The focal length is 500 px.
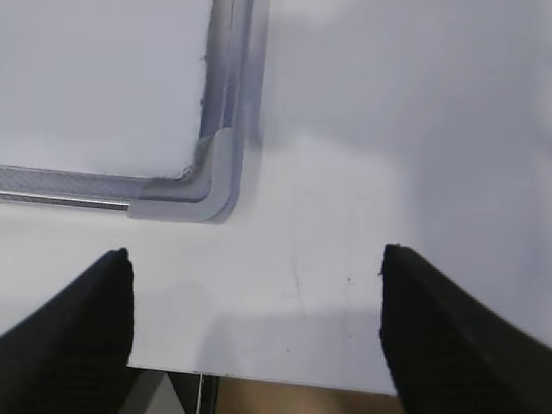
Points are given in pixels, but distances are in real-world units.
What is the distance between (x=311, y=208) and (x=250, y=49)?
9.3 centimetres

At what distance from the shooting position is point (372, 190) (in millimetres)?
269

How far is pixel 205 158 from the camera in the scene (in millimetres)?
252

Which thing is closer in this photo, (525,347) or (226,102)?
(525,347)

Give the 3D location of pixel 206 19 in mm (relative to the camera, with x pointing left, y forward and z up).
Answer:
(37, 262, 100)

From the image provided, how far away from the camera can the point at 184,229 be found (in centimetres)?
26.0

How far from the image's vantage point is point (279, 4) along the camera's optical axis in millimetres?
275

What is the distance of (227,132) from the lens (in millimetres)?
251

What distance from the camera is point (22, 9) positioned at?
0.856 ft

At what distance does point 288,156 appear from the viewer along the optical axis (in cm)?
26.8

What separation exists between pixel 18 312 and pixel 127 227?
2.61 inches

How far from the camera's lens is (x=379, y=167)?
0.887ft

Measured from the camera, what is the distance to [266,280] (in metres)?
0.261

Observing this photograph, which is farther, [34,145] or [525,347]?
[34,145]

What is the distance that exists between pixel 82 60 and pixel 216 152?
88 mm

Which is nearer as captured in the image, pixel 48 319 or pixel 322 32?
pixel 48 319

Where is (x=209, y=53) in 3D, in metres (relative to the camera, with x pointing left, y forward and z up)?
(0.035, 0.261, 0.081)

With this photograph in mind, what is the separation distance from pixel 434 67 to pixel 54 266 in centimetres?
22.6

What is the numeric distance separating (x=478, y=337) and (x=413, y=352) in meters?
0.023

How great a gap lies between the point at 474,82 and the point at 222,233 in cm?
15.9

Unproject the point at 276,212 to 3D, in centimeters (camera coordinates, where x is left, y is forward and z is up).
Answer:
(0.0, 26.4, -0.3)
